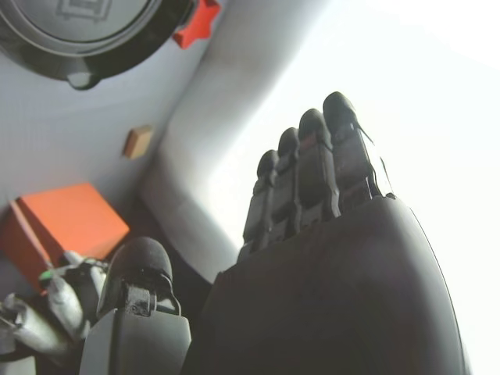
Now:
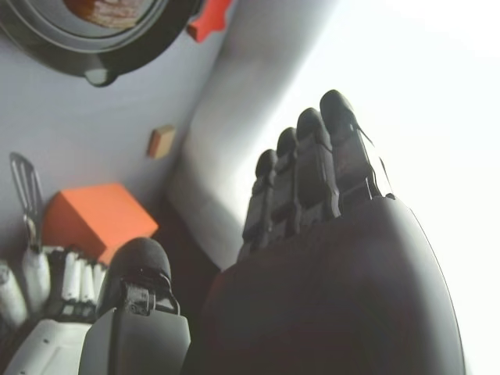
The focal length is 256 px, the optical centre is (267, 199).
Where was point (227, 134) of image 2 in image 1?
[206, 137]
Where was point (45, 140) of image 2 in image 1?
[19, 140]
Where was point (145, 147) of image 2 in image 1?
[121, 147]
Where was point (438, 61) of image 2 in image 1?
[405, 84]
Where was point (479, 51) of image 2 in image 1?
[440, 78]
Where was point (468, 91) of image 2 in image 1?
[429, 113]
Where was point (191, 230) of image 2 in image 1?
[164, 231]
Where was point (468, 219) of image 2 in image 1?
[425, 225]
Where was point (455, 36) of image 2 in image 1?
[420, 63]
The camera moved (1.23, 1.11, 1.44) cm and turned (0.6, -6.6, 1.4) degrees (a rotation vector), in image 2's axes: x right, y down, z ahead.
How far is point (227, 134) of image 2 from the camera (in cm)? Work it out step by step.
Match in image 1: (206, 137)
Lens distortion: small
Corrected for the turn = (206, 137) rotated by (-0.6, 6.6, -1.4) degrees = (235, 142)
Shift in x = 235 - 227 = 8 px, too small to triangulate
Estimated depth ≈ 44.3 cm
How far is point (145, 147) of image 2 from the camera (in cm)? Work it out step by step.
Match in image 1: (121, 147)
Lens distortion: small
Corrected for the turn = (121, 147) rotated by (-0.6, 6.6, -1.4) degrees = (157, 156)
Shift in x = 157 - 145 = 12 px
Pixels from centre = 157 - 267 = -110 px
Depth = (focal length * move right - pixels from centre * move ahead) / shift = (256 * 1.23 - (-110) * 1.44) / 12 = (314.88 - (-158.4)) / 12 = 473.28 / 12 = 39.4 cm
